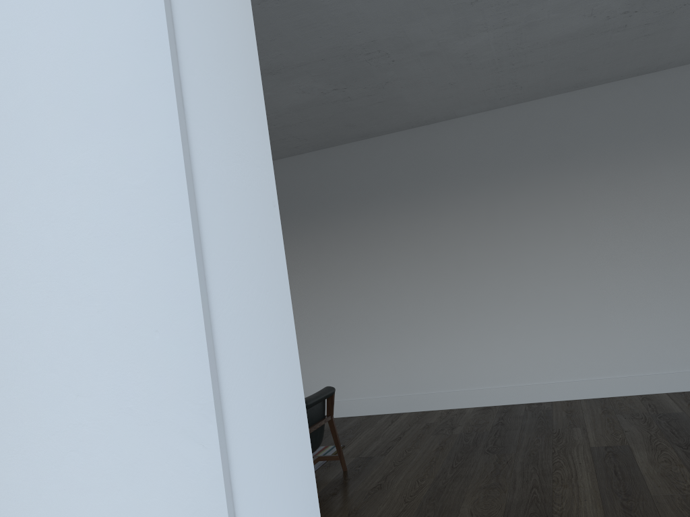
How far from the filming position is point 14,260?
1.63 m

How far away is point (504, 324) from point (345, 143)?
2792 millimetres

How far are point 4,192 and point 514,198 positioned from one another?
563 cm

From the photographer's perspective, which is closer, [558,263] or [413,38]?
[413,38]

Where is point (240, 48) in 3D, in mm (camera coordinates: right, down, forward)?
(-229, -464, 1316)

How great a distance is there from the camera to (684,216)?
597 centimetres

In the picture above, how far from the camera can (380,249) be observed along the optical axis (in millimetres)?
6999

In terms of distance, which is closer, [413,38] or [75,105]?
[75,105]

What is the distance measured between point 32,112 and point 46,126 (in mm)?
65

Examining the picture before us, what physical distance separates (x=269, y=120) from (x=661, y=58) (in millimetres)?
3802

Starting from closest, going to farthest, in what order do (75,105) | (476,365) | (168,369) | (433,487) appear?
(168,369) < (75,105) < (433,487) < (476,365)

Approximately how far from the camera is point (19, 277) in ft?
5.33

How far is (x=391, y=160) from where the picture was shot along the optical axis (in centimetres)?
698

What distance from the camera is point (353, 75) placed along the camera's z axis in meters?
5.00

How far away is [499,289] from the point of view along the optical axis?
6.55m

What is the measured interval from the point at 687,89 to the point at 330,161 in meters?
3.85

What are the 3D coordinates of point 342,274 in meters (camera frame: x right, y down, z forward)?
(-0.03, 0.20, 7.15)

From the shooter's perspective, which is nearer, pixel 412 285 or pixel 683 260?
pixel 683 260

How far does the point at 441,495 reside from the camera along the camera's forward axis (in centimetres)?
397

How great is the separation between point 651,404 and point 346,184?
396 cm

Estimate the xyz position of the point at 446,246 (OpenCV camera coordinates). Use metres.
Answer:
(1.14, -0.14, 6.75)

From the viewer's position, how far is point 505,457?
181 inches

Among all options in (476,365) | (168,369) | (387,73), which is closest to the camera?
(168,369)
